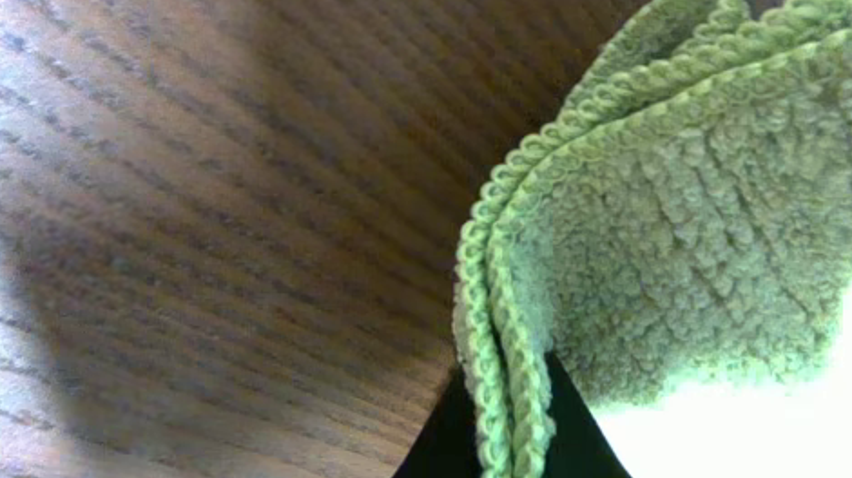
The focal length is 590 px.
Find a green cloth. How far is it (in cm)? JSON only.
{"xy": [771, 147], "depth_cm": 7.5}
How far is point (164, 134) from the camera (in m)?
0.070
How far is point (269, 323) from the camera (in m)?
0.085
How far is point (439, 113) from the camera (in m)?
0.089
